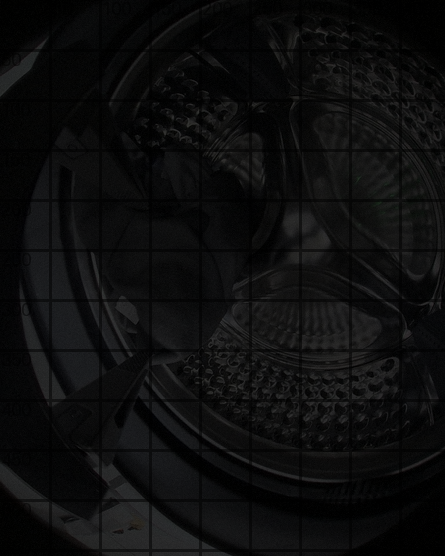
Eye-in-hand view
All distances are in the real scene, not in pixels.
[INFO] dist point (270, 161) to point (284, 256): 15.6 centimeters
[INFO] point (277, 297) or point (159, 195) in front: point (159, 195)
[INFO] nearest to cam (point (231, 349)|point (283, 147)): point (283, 147)
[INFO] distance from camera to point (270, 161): 19.8 centimeters
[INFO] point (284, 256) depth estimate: 20.9 centimeters
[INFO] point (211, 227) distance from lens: 10.6 centimeters
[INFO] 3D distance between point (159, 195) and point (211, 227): 6.4 centimeters
